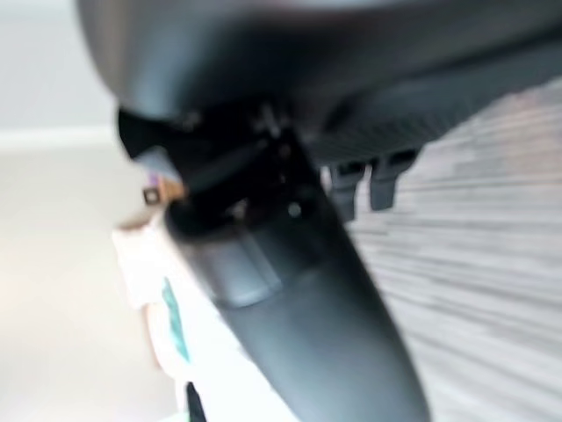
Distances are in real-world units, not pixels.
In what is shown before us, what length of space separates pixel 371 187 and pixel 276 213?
3.34 inches

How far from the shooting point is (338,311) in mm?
67

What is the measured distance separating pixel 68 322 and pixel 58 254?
0.47m

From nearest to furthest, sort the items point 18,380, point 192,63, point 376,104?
point 192,63 < point 376,104 < point 18,380

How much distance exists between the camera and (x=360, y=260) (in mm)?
73

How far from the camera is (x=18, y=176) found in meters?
1.80

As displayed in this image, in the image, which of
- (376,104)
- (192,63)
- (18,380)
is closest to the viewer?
(192,63)

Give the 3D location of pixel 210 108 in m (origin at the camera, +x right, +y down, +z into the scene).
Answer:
(-0.016, -0.026, 0.061)

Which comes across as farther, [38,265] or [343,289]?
[38,265]

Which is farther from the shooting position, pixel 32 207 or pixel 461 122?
pixel 32 207

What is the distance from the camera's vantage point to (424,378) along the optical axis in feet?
2.64

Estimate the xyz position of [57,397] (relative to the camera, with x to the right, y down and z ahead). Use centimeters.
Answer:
(-147.6, 117.4, 172.2)

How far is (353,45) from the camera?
49mm

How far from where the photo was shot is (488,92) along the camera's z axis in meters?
0.07

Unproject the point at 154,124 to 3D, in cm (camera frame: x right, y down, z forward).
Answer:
(-3.1, -2.3, 6.5)

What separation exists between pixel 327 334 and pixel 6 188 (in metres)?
2.53

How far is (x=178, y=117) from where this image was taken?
0.06 m

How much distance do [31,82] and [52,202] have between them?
785 mm

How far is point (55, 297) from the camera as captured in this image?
1.80 metres

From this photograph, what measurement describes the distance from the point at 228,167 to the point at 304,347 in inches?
1.91

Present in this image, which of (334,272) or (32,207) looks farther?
(32,207)

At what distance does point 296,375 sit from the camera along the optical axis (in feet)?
0.22

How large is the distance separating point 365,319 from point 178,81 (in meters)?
0.07
